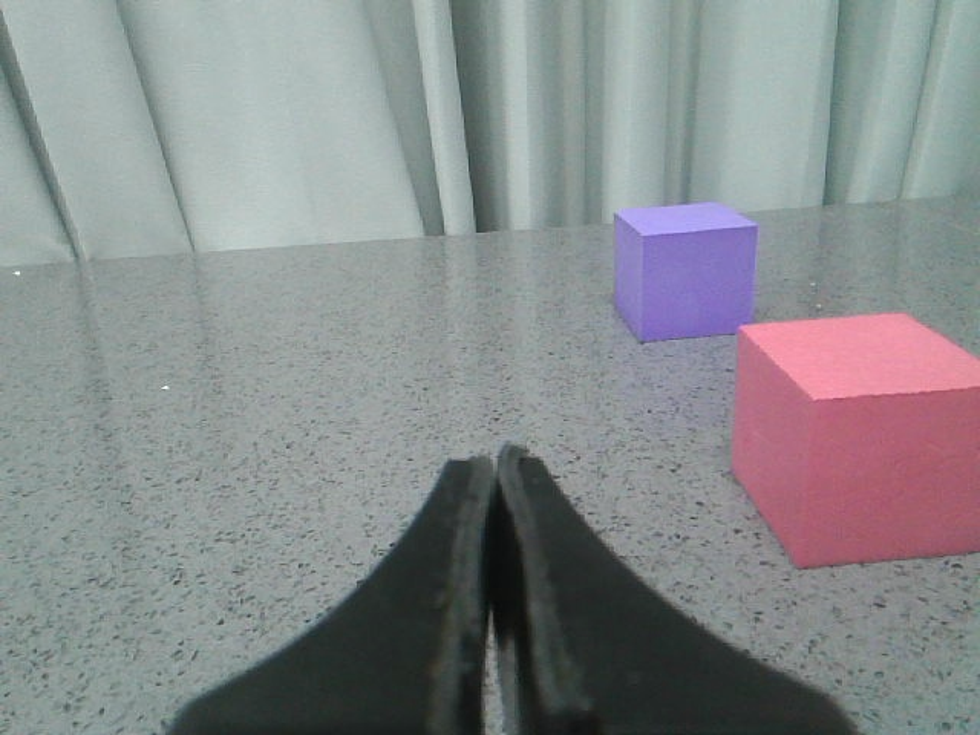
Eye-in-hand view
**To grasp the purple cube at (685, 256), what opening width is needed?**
7.6 centimetres

